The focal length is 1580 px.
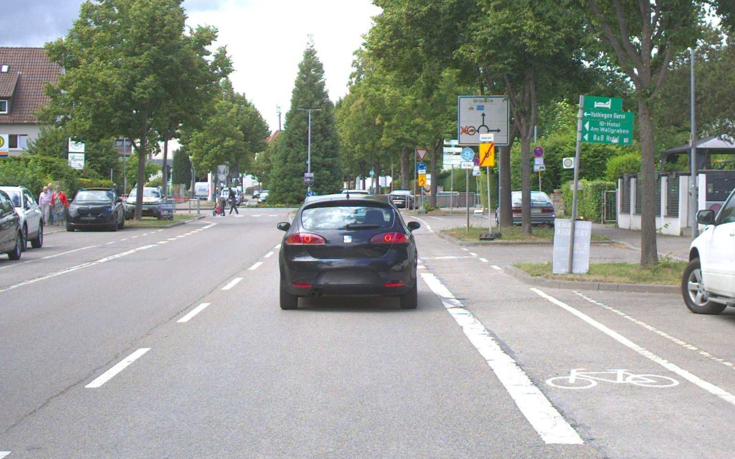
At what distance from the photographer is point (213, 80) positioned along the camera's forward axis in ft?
229

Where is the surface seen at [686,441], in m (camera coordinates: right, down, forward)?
(1.91, 1.26, 9.46)

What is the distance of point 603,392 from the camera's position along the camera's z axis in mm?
11803

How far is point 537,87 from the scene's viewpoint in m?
45.9

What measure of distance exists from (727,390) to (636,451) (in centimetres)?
278

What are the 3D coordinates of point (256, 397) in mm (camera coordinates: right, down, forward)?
(-810, 1216, 11577)

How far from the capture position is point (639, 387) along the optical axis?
12131 mm

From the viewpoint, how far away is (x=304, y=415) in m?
10.7

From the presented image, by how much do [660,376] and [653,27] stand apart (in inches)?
525

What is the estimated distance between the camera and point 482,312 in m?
19.6

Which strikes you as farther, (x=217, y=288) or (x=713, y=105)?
(x=713, y=105)

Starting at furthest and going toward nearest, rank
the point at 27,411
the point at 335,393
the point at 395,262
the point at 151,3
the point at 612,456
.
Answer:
the point at 151,3 > the point at 395,262 > the point at 335,393 > the point at 27,411 > the point at 612,456

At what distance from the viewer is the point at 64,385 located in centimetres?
1239

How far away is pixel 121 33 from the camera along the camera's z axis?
6889 centimetres

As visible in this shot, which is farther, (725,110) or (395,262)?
(725,110)

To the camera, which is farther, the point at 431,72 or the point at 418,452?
the point at 431,72

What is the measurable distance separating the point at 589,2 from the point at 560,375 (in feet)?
45.7

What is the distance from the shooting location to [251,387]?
40.2ft

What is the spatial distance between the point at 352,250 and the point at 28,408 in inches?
318

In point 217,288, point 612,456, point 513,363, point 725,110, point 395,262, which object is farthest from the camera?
point 725,110

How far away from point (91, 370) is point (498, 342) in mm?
4252

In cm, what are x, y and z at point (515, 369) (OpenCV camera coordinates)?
(125, 117, 1335)

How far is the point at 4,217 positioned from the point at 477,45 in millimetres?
15050
